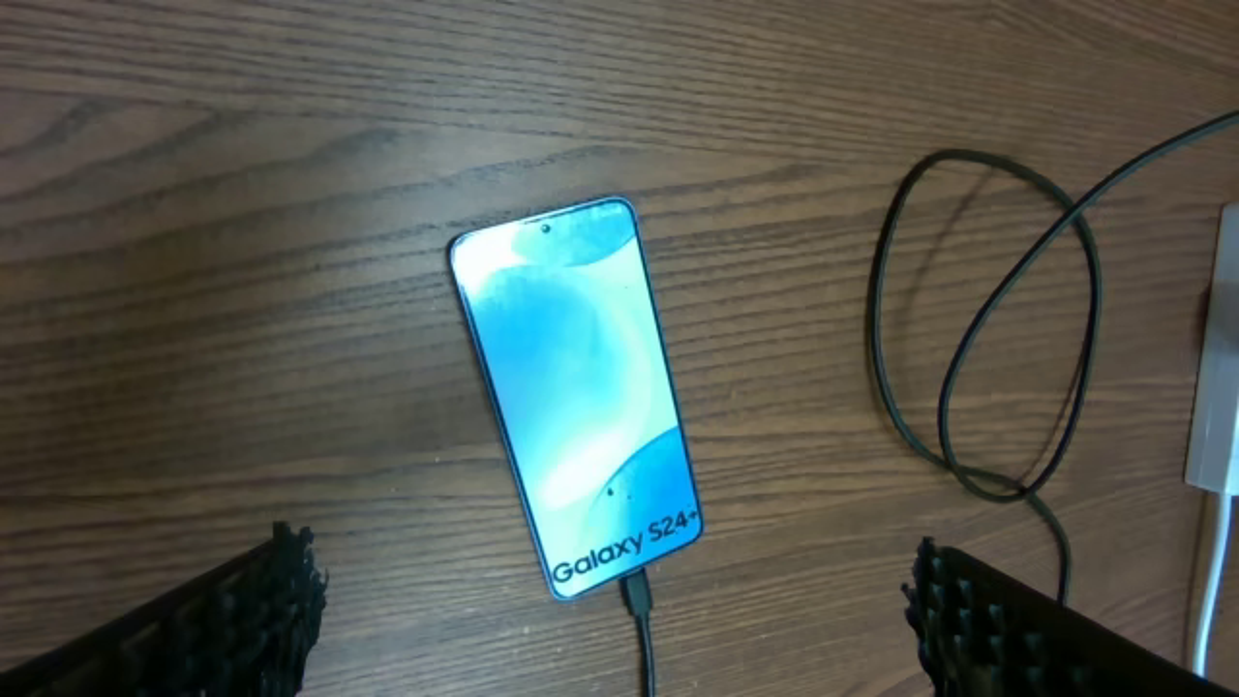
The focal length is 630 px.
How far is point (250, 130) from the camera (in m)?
0.206
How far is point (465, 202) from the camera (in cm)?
23.6
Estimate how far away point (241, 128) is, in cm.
20.5
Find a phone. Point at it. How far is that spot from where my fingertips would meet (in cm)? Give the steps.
Where the fingertips would meet: at (614, 572), depth ≈ 9.5 cm
Phone: at (548, 270), depth ≈ 24.3 cm
Forward = object depth − fingertip depth = 24.3 − 9.5 = 14.8 cm
Right of the fingertips ≈ -2.7 cm
Down from the fingertips ≈ -6.4 cm
Straight-line distance = √(forward² + right² + down²) = √(14.8² + (-2.7)² + (-6.4)²) = 16.3 cm
